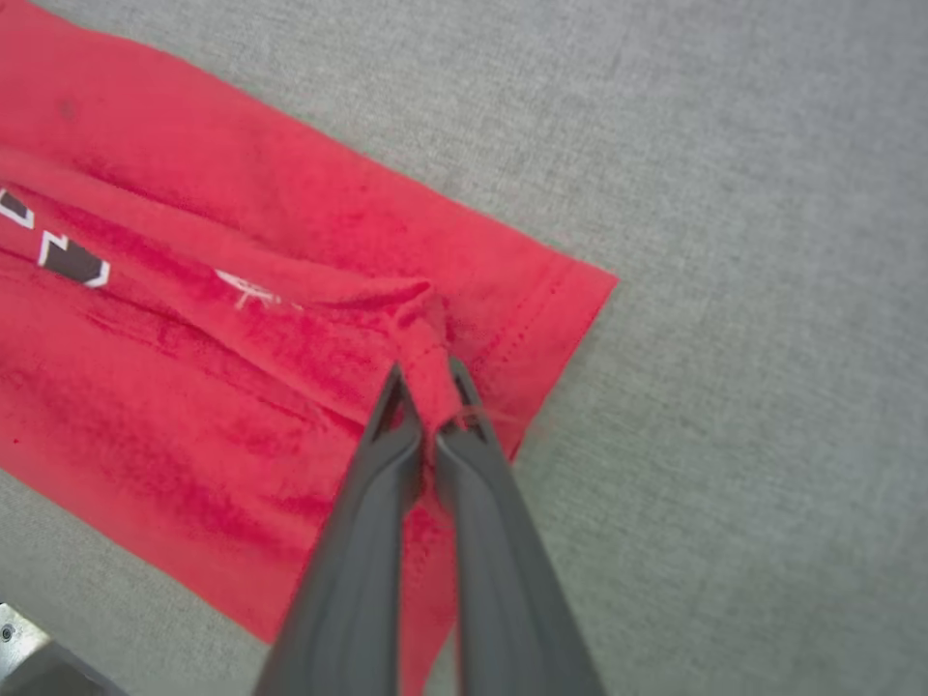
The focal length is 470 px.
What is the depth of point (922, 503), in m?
0.121
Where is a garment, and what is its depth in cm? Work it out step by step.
Position in the image: (194, 320)
Opposite edges: (37, 490), (237, 90)
Apparent size = √((237 - 37)² + (490 - 90)²) = 447 px
True size ≈ 15.0 cm
Distance from the camera = focal length × true size / apparent size = 470 × 15.0 / 447 = 15.8 cm
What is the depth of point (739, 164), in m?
0.138
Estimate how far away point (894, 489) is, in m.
0.122
